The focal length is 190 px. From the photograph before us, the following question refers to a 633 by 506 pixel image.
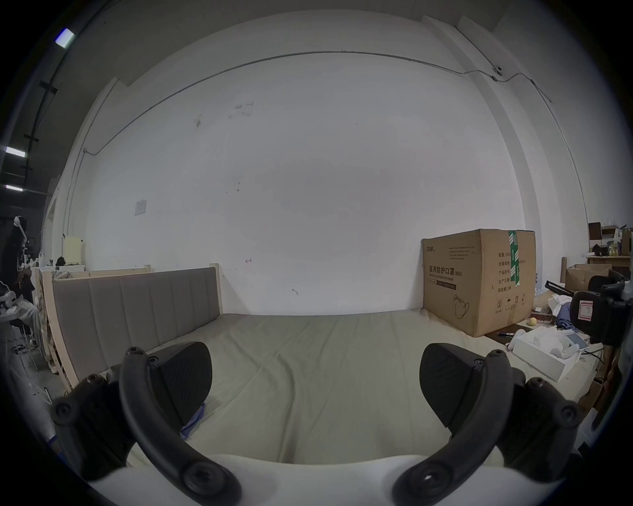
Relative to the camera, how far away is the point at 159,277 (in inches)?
27.81

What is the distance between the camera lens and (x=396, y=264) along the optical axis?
123.6 centimetres

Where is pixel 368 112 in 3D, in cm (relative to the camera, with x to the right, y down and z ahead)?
(43.4, -119.6, 125.6)

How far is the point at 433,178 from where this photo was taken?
1215mm

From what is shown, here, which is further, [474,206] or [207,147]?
[207,147]

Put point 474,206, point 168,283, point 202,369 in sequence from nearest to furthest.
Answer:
point 202,369 < point 168,283 < point 474,206

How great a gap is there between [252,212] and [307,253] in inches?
20.07

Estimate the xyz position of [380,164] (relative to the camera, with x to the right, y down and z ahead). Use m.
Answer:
(0.474, -0.666, 1.249)

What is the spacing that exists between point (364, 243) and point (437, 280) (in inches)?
21.55

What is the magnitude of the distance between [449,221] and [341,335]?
1.17m

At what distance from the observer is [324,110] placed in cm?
128.3

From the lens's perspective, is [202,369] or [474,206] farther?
[474,206]

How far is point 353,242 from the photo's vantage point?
4.131 ft

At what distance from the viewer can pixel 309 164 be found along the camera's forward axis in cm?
128.6

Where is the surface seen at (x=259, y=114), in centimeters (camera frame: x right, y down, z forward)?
(-51.5, -125.3, 132.3)

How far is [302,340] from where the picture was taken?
83.6 cm

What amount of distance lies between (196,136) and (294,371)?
6.815ft

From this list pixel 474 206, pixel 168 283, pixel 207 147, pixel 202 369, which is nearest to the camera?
pixel 202 369

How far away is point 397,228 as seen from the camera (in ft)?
4.06

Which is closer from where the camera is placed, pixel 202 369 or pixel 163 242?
pixel 202 369

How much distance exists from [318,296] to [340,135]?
123.1cm

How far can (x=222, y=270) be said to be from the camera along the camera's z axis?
1319mm

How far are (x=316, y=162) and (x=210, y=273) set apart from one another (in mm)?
1107
